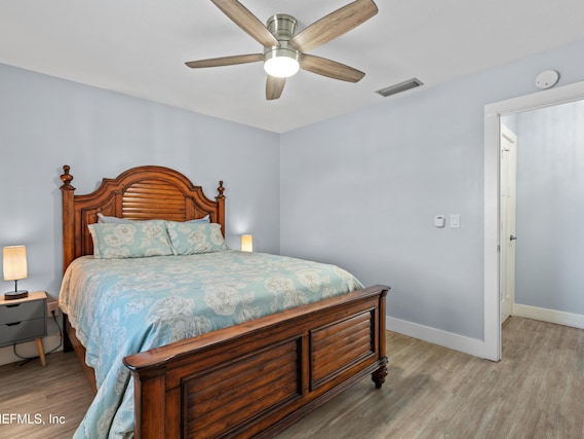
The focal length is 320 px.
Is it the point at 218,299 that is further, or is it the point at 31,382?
the point at 31,382

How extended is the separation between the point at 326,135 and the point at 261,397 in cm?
333

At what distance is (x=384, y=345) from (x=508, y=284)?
2.37 meters

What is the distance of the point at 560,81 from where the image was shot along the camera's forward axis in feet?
8.12

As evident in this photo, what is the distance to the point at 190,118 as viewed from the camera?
389 centimetres

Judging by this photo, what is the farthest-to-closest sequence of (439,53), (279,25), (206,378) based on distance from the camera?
1. (439,53)
2. (279,25)
3. (206,378)

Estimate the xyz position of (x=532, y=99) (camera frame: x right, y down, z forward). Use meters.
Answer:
(1.87, -0.94, 2.58)

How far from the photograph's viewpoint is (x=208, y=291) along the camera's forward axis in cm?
164

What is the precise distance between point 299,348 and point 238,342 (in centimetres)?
44

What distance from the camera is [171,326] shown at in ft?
4.52

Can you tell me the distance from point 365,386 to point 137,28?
117 inches

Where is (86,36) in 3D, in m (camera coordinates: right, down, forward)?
(-1.47, -1.30, 2.23)

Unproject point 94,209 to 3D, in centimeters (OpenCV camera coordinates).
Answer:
(-196, -10, 310)

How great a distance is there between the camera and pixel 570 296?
358 centimetres

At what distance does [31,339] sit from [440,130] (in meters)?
4.00

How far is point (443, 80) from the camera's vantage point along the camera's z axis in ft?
10.0

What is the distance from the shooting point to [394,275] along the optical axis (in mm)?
3514

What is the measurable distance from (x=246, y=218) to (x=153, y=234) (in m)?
1.60

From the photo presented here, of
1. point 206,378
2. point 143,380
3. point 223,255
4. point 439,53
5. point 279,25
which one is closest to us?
point 143,380

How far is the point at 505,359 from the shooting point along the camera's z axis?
278 centimetres

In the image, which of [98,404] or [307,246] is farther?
[307,246]

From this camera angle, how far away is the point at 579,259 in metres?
3.54

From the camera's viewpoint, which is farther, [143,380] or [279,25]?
[279,25]
